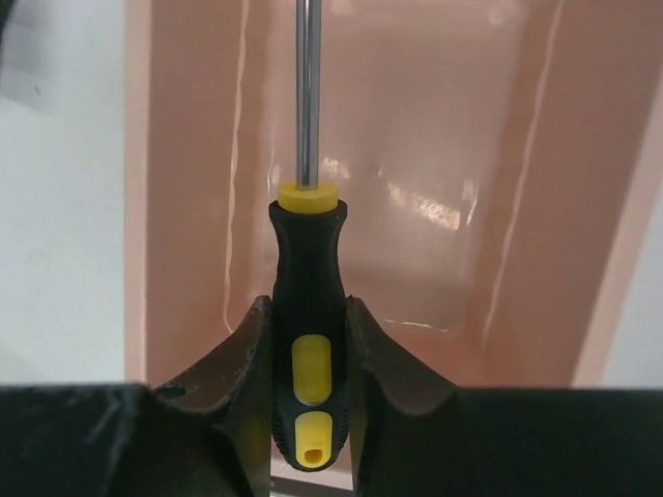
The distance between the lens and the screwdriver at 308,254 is 126 millimeters.
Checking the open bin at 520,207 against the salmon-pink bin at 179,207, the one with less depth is the salmon-pink bin.
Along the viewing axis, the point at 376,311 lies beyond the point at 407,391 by 274 millimeters.
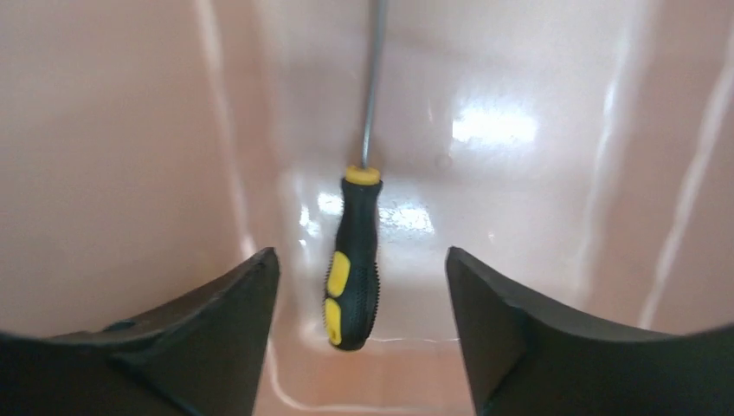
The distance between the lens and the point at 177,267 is 123 millimeters.
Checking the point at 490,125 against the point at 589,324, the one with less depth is the point at 589,324.
